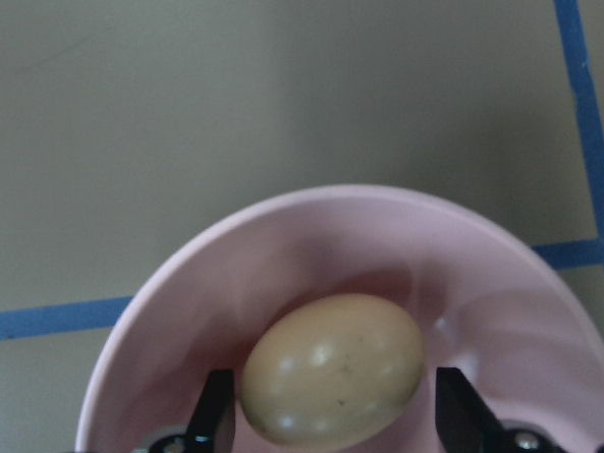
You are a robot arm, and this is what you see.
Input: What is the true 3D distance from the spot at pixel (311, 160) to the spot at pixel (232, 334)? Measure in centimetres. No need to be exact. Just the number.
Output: 7
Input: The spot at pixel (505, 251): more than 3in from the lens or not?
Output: Yep.
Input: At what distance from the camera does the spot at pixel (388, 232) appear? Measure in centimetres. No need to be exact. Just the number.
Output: 15
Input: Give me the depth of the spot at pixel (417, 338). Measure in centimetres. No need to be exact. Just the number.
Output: 15
